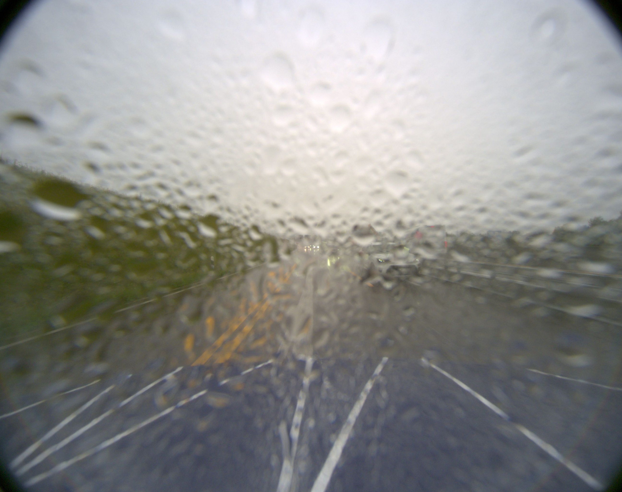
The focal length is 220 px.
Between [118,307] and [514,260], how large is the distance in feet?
67.2

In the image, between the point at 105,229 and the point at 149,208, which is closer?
the point at 105,229

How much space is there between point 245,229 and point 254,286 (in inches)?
1836

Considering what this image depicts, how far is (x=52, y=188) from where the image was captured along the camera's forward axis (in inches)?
523

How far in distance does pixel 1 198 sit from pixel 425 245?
24.4 m

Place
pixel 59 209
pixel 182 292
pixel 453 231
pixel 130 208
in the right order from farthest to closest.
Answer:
pixel 130 208 → pixel 453 231 → pixel 59 209 → pixel 182 292

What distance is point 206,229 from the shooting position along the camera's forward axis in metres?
28.0

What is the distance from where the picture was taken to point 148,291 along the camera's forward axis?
7.94 metres

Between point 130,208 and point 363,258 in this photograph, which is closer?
point 363,258

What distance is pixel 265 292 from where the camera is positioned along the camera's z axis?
784 cm

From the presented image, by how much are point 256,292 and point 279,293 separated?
0.97 meters

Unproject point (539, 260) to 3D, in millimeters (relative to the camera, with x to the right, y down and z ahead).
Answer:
(13427, 715, 12902)

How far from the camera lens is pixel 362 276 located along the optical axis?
10568 mm

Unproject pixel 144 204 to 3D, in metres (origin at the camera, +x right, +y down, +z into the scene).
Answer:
(-16.26, -4.26, 21.20)

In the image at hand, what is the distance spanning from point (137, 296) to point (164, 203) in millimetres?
23455

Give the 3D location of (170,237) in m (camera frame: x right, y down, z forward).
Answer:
(-11.72, -0.90, 18.01)

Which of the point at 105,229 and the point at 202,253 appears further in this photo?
the point at 202,253

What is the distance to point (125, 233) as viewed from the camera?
13738 millimetres

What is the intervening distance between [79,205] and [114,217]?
75.4 inches

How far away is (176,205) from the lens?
27.9 metres

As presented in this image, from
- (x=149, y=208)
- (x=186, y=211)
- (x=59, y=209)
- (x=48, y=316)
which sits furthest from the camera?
(x=186, y=211)

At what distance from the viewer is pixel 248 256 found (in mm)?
28286

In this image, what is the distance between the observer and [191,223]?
85.5ft
